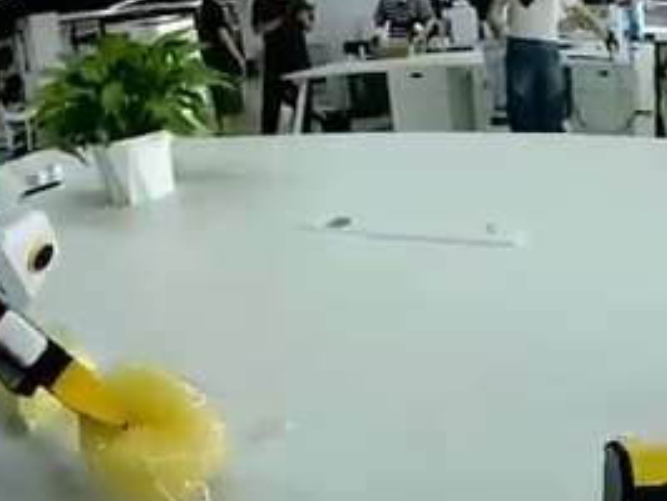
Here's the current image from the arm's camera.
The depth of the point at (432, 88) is 3.178 m.
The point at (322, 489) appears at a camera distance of 0.304 m.
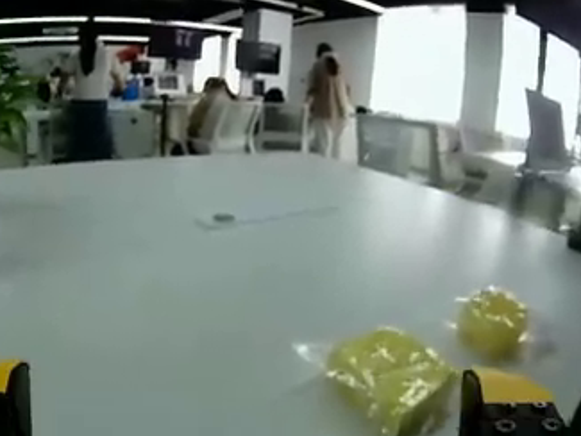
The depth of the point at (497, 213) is 0.866 m.
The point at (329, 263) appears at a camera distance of 0.516 m.
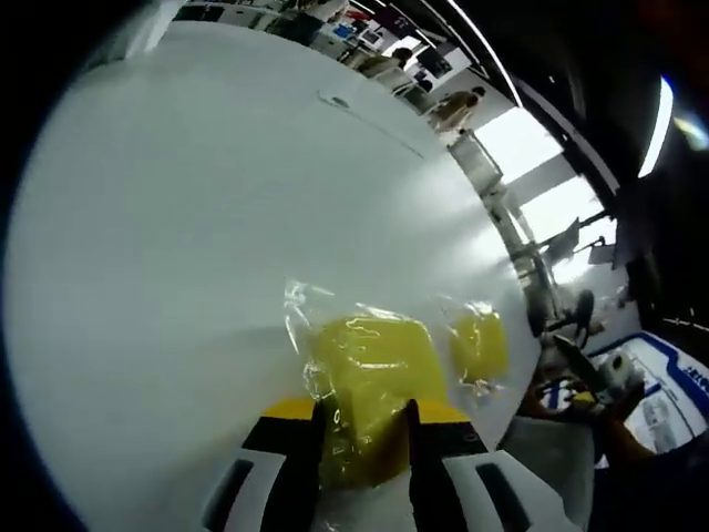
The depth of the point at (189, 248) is 0.099 m.
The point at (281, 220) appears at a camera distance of 0.148 m.
